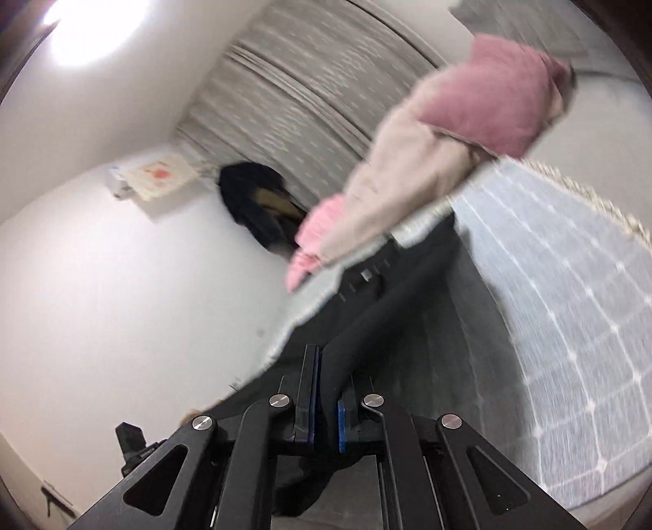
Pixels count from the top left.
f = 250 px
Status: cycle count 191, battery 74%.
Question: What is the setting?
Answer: It is a bedroom with a bed next to a white wall.

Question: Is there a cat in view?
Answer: No, there is no cat in view.

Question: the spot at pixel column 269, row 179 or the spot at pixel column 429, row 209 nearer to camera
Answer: spot at pixel column 429, row 209

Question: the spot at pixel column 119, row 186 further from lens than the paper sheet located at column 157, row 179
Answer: no

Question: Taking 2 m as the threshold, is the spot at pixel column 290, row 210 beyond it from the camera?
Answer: yes

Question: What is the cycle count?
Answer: The cycle count is 191.

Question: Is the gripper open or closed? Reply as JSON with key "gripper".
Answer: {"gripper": "closed"}

